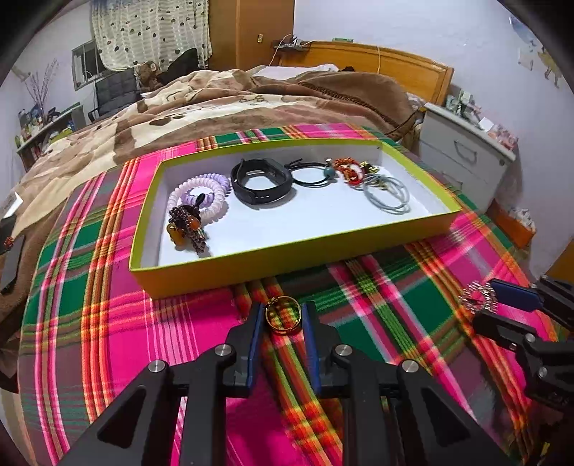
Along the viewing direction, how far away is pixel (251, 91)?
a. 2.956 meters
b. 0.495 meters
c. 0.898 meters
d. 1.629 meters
c

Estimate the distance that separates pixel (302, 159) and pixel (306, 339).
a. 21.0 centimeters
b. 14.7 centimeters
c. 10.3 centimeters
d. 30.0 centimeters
a

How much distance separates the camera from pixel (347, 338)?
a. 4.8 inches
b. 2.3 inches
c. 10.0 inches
a

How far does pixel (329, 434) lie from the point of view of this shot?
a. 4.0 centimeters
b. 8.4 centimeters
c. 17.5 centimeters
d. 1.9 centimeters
b

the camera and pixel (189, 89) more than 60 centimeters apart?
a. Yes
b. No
a

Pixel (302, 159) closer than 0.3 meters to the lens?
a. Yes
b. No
a

